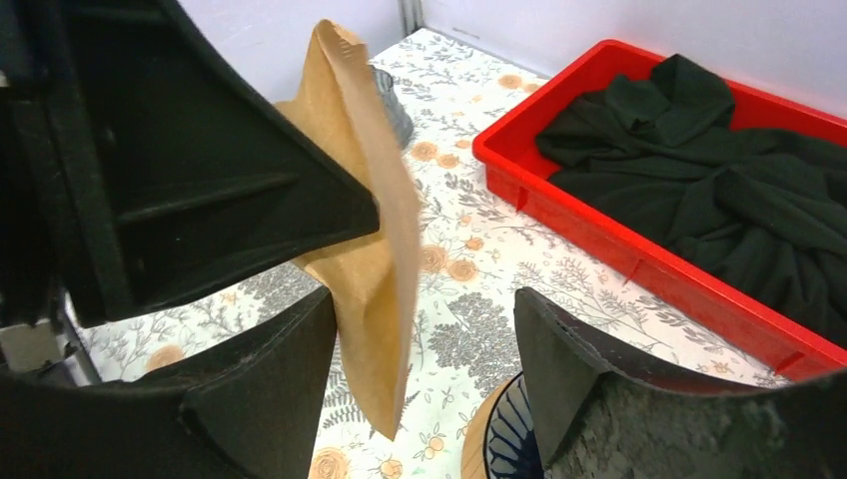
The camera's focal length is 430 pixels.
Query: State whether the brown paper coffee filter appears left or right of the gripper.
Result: left
